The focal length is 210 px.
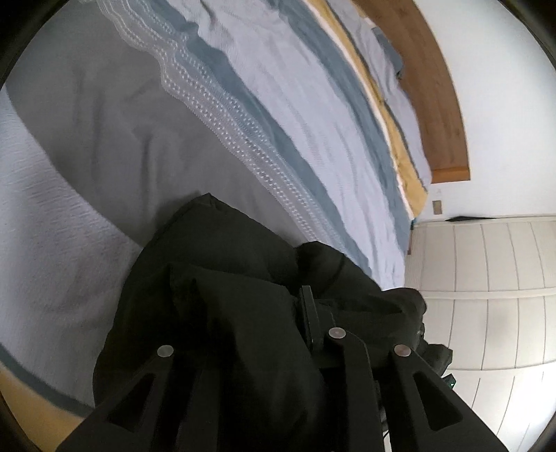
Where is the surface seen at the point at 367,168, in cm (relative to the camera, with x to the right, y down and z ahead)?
(23.7, -19.1, 54.4)

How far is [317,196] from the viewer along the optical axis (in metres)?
0.340

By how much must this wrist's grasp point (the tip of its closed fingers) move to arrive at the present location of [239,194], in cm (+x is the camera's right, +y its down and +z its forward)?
(-4.6, -8.1, 9.5)

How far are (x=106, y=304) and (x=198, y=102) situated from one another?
212 millimetres

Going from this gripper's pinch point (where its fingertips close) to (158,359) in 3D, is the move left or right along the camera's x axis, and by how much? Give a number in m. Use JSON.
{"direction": "left", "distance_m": 0.046}

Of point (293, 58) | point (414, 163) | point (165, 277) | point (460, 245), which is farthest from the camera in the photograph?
point (460, 245)

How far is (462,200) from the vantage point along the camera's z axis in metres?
1.319

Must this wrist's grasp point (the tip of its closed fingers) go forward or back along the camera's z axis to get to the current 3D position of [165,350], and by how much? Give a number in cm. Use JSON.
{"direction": "back", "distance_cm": 6.4}

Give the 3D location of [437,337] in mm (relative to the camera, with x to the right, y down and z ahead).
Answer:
(1081, 697, 1076)

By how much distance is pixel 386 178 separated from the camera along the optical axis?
70.3 centimetres

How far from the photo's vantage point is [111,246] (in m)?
0.128

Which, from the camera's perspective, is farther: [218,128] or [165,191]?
[218,128]

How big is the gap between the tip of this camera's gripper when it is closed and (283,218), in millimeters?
156

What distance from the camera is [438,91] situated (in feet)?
2.637

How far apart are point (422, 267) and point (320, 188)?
159.6 centimetres

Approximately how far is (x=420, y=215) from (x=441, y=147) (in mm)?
766

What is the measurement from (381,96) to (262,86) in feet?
2.814

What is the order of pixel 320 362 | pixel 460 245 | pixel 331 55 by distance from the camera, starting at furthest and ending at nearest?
pixel 460 245 > pixel 331 55 > pixel 320 362

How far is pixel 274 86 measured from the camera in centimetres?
27.0

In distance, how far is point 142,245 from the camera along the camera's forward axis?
14.9cm

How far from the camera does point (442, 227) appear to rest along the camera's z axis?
154.8cm

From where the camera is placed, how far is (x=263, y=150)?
25.3 centimetres

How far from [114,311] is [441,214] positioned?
84.61 inches

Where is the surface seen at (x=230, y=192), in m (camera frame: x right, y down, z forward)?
(-0.054, -0.047, 0.217)

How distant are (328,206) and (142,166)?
0.298m

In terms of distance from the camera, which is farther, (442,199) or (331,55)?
(442,199)

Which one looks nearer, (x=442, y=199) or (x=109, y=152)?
(x=109, y=152)
